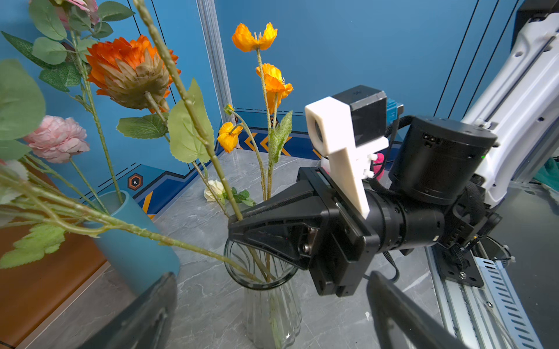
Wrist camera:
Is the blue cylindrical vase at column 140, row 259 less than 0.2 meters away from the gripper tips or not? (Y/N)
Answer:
N
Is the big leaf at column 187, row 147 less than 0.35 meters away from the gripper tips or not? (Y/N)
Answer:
Y
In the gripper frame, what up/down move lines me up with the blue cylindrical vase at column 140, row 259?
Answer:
down: 0.209 meters
